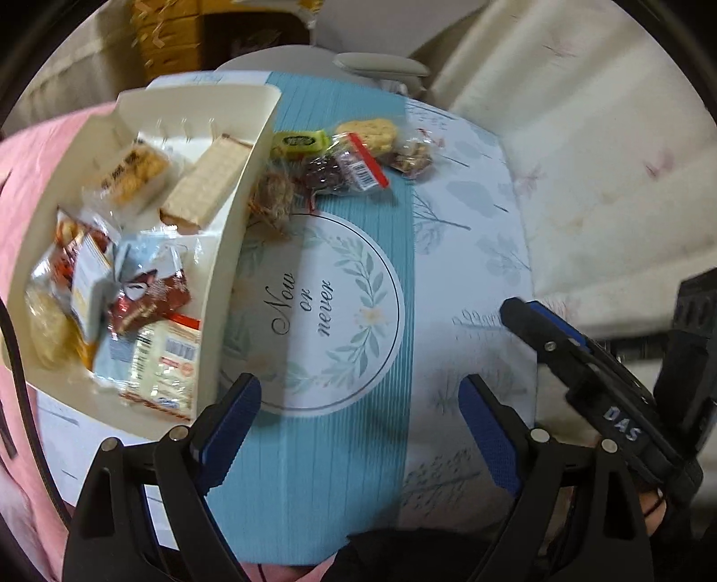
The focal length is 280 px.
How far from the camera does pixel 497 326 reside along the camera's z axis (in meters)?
0.318

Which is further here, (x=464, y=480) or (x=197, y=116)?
(x=464, y=480)

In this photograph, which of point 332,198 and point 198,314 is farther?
point 332,198

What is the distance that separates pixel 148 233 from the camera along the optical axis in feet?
0.717

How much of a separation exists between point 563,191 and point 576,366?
0.326m

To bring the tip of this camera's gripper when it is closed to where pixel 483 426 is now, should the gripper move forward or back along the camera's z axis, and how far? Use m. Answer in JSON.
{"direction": "back", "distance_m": 0.049}

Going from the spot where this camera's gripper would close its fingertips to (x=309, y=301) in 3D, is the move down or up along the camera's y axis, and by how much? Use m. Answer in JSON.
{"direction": "up", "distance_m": 0.037}

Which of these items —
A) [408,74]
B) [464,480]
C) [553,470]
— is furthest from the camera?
[408,74]

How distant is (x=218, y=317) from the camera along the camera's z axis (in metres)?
0.190

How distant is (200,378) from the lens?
14.6 cm

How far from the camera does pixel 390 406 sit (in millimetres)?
260

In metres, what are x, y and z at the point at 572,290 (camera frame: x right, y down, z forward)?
(0.275, -0.017, 0.275)

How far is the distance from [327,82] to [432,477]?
569 millimetres

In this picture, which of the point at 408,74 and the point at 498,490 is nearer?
the point at 498,490

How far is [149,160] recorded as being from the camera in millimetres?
201

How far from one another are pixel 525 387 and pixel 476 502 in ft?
0.551

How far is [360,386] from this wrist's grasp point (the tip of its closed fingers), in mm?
133

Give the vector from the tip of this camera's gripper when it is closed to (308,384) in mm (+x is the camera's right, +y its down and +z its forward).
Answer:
(-45, 40, 113)

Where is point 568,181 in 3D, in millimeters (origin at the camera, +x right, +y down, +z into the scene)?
(297, -171, 275)

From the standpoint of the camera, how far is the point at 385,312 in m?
0.279

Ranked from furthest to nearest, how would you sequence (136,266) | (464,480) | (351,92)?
1. (351,92)
2. (464,480)
3. (136,266)

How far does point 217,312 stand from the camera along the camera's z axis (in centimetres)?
18.4

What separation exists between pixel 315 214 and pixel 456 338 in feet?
0.677

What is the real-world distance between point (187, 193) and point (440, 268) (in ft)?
0.962

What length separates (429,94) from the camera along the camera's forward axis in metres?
0.524

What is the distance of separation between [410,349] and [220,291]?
189mm

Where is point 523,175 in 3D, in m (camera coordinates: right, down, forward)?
(0.284, -0.220, 0.374)
